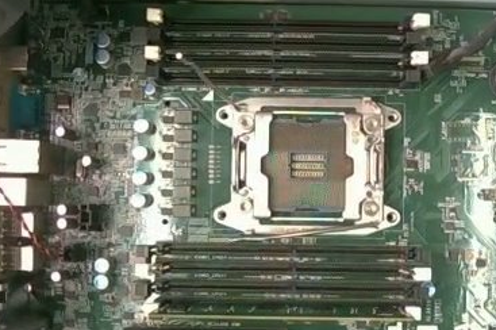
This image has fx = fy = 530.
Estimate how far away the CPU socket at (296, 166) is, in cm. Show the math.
True size ~ 8.3 cm
Edge pixels: (233, 166), (383, 166)
Apparent size = 383 - 233 = 150 px
Distance from the camera = focal length * true size / apparent size = 530 * 8.3 / 150 = 29.3 cm
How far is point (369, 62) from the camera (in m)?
0.297
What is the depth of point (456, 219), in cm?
29.9
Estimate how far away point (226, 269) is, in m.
0.295
